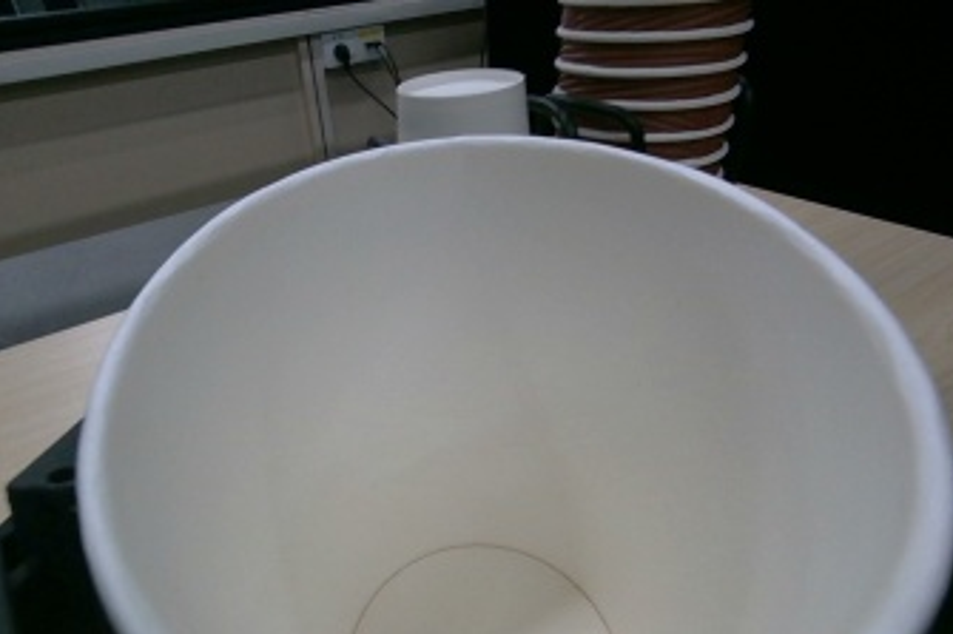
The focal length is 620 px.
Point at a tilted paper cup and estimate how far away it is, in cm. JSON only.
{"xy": [524, 427], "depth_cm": 12.2}
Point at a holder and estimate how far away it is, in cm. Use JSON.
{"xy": [587, 115], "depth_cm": 28.9}
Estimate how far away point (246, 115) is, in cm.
152.3
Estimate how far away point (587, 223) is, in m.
0.097
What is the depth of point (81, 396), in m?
0.348
